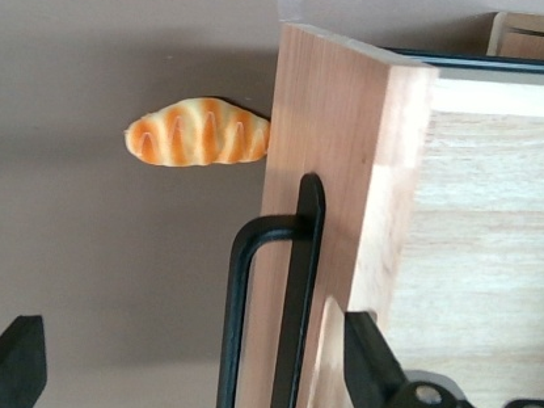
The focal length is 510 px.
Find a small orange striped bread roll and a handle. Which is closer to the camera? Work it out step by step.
Small orange striped bread roll: at (195, 134), depth ≈ 44.3 cm
Handle: at (298, 311), depth ≈ 22.0 cm
Compare the depths: 22.0 < 44.3
Closer to the camera: handle
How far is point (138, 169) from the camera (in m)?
0.48
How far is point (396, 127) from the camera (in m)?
0.16
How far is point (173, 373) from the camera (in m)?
0.56
